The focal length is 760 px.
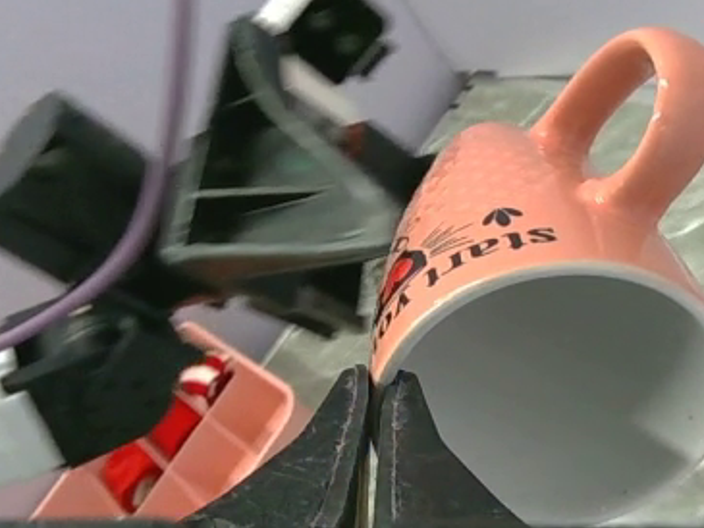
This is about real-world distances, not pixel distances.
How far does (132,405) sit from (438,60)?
0.671m

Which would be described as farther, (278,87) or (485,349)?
(278,87)

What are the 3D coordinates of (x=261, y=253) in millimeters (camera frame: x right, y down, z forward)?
(-29, -3, 245)

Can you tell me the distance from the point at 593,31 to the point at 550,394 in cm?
62.4

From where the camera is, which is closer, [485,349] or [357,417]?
[357,417]

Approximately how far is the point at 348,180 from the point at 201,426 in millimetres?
515

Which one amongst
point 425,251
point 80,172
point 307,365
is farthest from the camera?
point 307,365

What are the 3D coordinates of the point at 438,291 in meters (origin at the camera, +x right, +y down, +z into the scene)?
(0.015, 0.005, 0.133)

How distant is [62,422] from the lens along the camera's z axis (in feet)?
1.174

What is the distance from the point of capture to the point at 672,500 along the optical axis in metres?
0.484

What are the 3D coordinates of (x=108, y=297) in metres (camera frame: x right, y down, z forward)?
(-0.112, 0.016, 0.358)

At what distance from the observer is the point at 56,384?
34.9cm

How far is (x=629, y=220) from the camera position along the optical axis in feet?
0.447

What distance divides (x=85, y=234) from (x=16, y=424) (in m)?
0.095

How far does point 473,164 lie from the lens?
169 millimetres

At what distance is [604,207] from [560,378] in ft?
0.157

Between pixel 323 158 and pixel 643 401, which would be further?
pixel 323 158

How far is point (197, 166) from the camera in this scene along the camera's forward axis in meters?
0.270

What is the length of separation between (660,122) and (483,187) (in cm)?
4.0

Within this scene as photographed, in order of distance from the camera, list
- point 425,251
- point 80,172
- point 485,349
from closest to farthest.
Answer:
point 425,251, point 485,349, point 80,172

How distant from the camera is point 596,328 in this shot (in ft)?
0.533

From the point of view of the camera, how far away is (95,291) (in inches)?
13.56

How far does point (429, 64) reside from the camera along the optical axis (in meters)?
0.916
